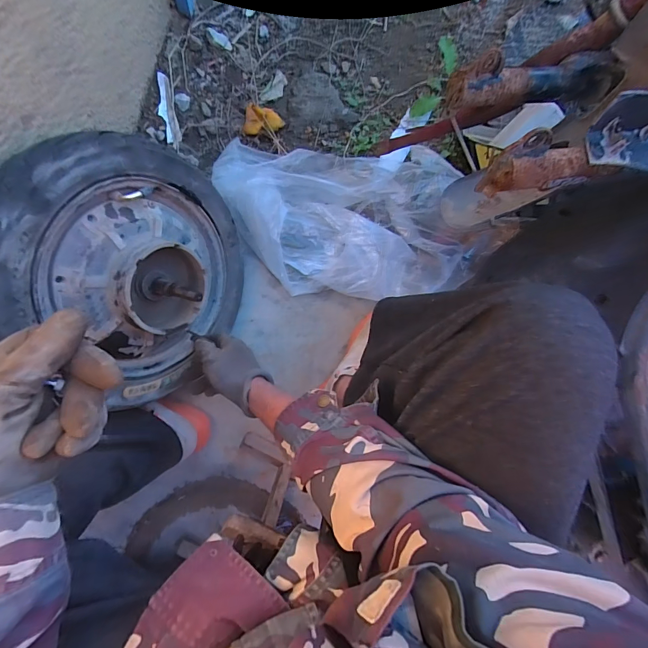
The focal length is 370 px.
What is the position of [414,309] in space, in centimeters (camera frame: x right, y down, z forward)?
(12.2, -2.0, 50.1)

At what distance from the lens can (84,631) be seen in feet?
0.99

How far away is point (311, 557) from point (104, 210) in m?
0.45

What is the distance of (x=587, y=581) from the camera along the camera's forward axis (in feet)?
0.70

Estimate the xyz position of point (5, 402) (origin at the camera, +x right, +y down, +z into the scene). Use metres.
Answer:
(-0.189, 0.046, 0.220)

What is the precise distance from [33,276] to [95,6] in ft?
1.22

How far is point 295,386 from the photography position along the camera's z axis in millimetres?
725

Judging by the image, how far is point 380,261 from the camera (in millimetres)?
685

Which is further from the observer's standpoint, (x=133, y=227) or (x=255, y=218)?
(x=255, y=218)

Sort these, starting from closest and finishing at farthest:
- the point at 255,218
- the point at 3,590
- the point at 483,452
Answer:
the point at 3,590 → the point at 483,452 → the point at 255,218

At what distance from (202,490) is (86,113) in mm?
651

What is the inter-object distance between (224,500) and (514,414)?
1.997 feet

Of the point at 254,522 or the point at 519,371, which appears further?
the point at 254,522

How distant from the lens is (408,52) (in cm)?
79.6

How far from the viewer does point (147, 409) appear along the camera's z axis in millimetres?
587

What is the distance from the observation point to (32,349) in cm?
23.3

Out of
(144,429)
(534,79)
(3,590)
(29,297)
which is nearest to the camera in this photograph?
(3,590)

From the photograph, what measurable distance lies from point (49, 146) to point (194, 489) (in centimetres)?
59.3

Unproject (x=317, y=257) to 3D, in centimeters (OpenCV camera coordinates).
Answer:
(-1.2, -12.6, 69.9)

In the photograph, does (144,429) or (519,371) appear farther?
(144,429)

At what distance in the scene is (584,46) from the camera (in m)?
0.44

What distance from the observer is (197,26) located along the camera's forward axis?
0.71 m

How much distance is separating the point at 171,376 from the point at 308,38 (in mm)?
722
